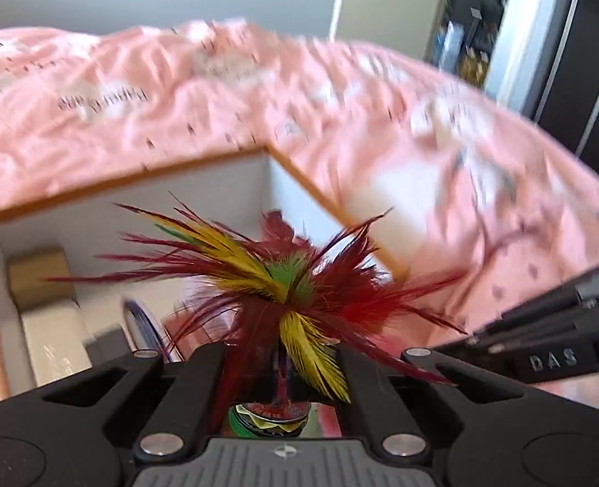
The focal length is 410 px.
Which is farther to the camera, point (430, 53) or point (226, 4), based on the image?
point (430, 53)

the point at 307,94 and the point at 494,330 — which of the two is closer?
the point at 494,330

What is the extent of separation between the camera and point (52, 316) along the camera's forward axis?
12.80 inches

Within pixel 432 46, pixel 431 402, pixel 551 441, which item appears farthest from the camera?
pixel 432 46

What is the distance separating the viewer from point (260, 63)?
3.283ft

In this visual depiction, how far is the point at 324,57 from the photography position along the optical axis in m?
1.169

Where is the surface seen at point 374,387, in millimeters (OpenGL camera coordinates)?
(16, -31, -84)

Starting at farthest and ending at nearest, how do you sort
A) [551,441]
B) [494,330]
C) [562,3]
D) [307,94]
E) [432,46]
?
[432,46], [562,3], [307,94], [494,330], [551,441]

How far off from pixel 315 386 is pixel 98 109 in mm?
724

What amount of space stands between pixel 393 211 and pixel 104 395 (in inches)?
15.90

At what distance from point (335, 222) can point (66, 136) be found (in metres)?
0.488

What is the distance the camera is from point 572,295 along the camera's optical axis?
0.185m

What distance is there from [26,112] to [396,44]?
7.765 ft

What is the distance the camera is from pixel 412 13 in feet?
7.468

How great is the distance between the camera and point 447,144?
0.673 m

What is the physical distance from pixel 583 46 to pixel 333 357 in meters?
2.235

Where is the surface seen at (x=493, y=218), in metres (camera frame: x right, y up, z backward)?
(0.213, 0.025, -0.418)

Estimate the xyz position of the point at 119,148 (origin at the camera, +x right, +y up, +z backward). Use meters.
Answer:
(-0.280, 0.147, -0.592)

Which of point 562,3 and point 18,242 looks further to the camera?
point 562,3

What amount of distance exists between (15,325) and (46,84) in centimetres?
55.7

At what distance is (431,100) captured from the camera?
75.1 centimetres

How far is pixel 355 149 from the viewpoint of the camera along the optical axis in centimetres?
56.5

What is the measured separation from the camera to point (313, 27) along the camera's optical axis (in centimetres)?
216.3
